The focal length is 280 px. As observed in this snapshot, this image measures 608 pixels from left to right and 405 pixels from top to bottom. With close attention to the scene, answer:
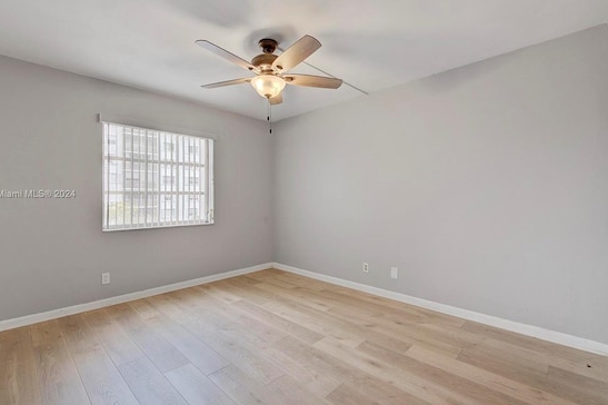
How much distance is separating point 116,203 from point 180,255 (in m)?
1.06

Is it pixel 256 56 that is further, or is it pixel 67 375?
pixel 256 56

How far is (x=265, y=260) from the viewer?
16.1ft

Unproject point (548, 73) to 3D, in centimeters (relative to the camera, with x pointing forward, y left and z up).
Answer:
(253, -209, 111)

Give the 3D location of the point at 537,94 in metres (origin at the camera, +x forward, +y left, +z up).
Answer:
(2.59, -2.04, 0.96)

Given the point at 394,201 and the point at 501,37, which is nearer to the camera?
the point at 501,37

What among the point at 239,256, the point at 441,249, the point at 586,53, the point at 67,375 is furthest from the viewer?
the point at 239,256

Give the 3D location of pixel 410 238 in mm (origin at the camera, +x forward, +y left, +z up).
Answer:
(3411, -1237, -419)

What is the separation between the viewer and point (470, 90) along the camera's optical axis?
2934 mm

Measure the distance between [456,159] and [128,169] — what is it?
147 inches

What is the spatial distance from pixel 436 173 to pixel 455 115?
63 centimetres

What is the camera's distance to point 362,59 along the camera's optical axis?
2.76 metres

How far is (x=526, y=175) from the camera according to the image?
2.67 metres

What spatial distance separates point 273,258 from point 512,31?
4.22 m

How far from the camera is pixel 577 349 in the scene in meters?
2.44

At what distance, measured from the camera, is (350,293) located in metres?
3.76

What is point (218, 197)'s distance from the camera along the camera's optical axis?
13.9 feet

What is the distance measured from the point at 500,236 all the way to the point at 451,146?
1.01 metres

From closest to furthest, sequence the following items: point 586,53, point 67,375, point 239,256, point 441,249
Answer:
point 67,375 → point 586,53 → point 441,249 → point 239,256

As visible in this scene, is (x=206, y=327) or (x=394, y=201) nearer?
(x=206, y=327)

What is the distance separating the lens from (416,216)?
11.0ft

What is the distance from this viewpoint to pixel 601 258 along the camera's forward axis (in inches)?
93.4

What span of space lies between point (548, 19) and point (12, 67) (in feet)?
15.3
